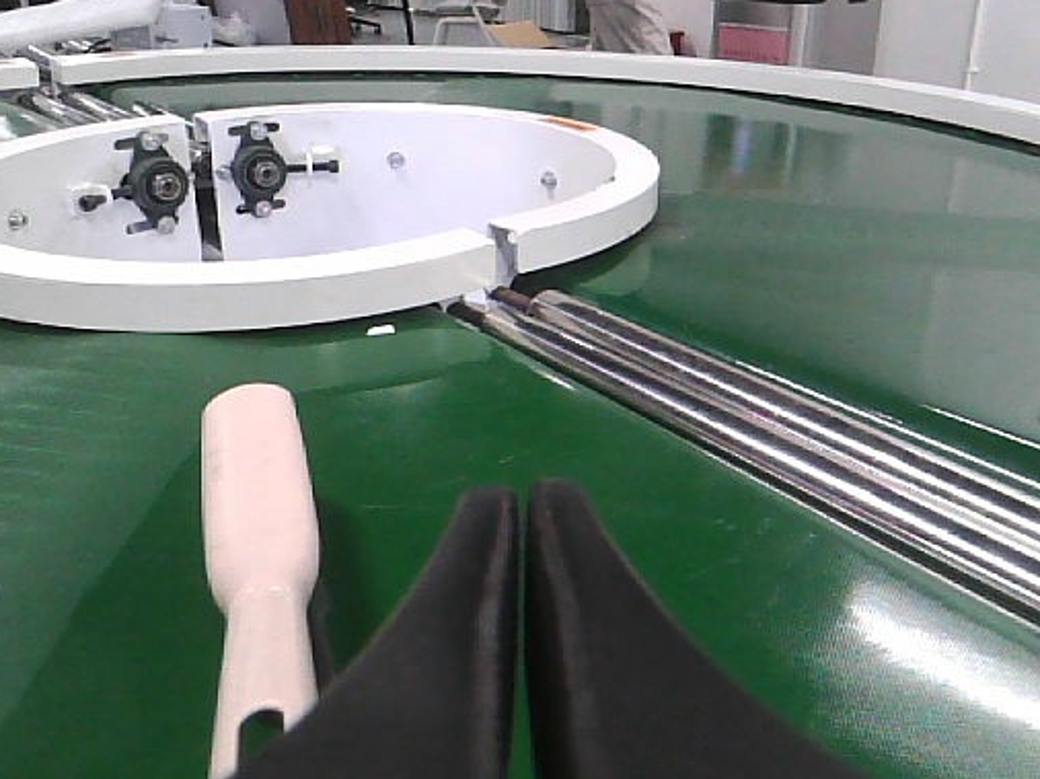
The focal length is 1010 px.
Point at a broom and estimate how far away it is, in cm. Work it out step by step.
Location: (257, 545)
Edges: (209, 586), (316, 583)
Size in the image = sqrt((316 - 209)^2 + (586 - 583)^2) = 107 px
Physical size ≈ 3.4 cm
Distance from the camera = focal length * physical size / size in the image = 1010 * 3.4 / 107 = 32.1 cm
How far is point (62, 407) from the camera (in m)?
0.544
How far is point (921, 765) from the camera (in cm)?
32.0
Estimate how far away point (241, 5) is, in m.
2.243
